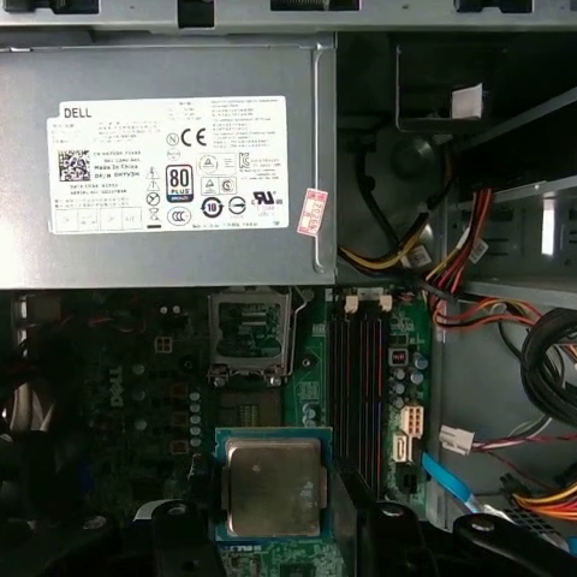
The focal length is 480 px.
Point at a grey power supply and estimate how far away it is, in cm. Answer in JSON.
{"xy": [135, 168], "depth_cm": 15.4}
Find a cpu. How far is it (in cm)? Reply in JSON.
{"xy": [273, 486], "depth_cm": 15.1}
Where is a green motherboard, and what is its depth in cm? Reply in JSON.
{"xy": [147, 372], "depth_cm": 30.0}
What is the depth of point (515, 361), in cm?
32.1
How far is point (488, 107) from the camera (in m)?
0.156
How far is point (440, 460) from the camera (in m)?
0.323
